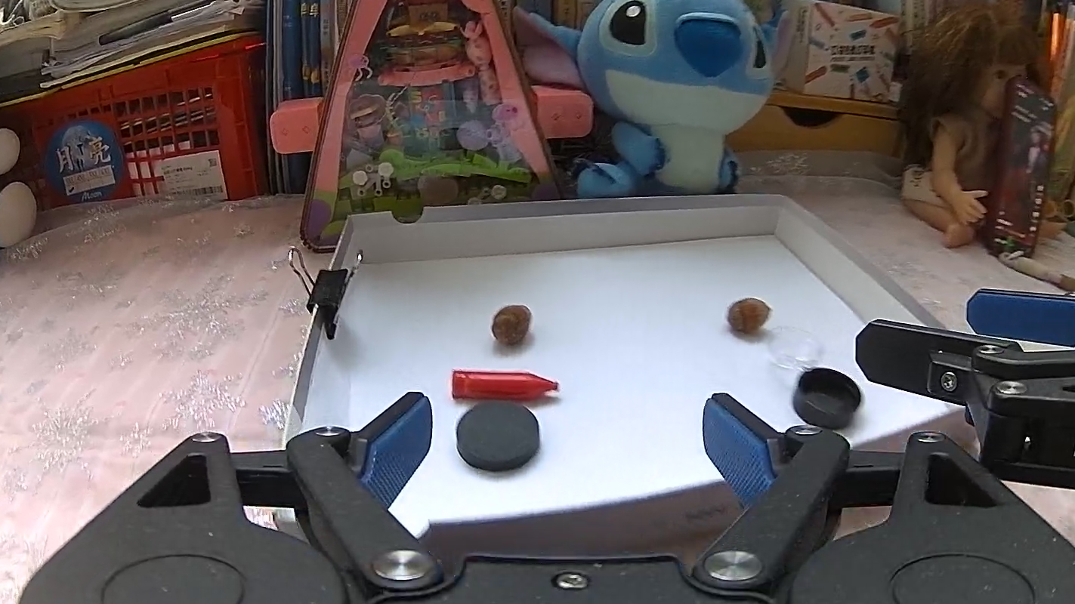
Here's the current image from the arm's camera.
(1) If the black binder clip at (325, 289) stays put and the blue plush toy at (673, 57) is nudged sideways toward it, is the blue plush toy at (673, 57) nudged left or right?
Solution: left
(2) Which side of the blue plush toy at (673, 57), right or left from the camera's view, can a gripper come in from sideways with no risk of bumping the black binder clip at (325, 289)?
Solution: right
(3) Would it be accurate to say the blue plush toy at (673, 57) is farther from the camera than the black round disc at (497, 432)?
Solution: yes
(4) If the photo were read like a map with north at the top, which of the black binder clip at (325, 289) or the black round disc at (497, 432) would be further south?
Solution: the black round disc
